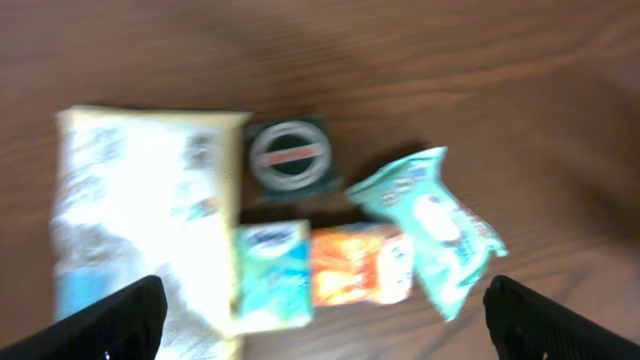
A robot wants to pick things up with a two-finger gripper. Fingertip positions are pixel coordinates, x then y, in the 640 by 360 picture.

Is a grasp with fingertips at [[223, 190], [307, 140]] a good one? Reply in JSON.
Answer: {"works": false, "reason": "finger_hits_object"}

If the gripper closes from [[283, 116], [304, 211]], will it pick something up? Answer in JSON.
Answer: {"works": true}

